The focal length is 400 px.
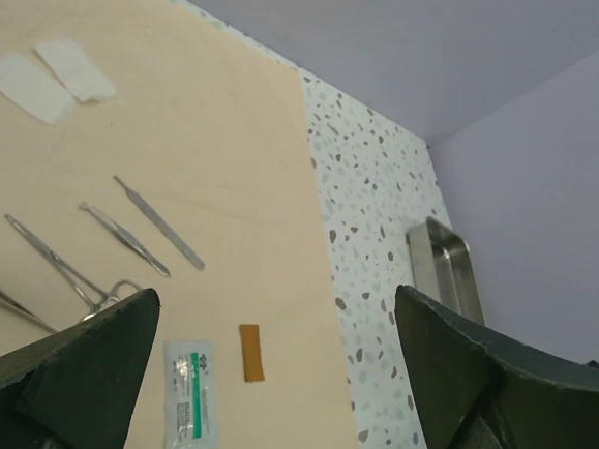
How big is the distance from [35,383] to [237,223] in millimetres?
398

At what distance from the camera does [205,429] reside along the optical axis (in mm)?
351

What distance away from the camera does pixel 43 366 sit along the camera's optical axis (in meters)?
0.079

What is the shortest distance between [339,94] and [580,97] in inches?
19.02

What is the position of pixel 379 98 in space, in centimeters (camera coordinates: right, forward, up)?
(16.6, 83.9, 26.2)

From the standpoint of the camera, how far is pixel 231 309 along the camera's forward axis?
0.420m

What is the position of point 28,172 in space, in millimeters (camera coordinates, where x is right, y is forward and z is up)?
(-228, 336, 44)

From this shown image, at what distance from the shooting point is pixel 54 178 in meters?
0.349

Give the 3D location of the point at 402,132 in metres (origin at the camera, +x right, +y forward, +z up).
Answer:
(0.237, 0.925, 0.210)

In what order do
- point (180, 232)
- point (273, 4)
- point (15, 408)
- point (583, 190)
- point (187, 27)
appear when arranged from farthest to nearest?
1. point (583, 190)
2. point (273, 4)
3. point (187, 27)
4. point (180, 232)
5. point (15, 408)

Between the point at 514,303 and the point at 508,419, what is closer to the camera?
the point at 508,419

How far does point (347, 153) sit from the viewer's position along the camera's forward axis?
0.715 meters

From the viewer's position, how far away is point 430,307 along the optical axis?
11.7cm

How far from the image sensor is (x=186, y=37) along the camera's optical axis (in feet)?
1.756

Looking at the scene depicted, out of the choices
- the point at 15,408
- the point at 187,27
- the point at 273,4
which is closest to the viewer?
the point at 15,408

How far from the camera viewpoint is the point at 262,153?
55.2 cm

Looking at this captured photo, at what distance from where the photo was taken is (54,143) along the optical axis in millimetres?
360

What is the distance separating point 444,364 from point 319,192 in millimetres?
516

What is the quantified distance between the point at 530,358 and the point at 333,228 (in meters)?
0.519

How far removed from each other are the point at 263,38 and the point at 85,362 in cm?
66.2

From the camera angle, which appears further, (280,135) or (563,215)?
(563,215)

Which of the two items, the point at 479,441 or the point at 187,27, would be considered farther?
the point at 187,27

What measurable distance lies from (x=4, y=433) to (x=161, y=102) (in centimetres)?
44.6
